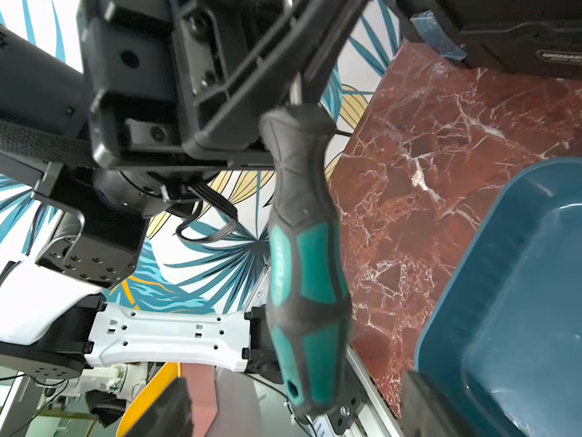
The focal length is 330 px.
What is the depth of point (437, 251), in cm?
42.4
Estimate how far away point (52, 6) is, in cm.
49.8
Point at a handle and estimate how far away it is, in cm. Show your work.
Position in the image: (305, 270)
Endpoints: (269, 261), (340, 258)
Size in the image = √((340 - 269)² + (261 - 258)²) = 71 px
Physical size ≈ 2.3 cm
Depth = focal length × physical size / size in the image = 330 × 2.3 / 71 = 10.7 cm
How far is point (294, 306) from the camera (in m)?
0.102
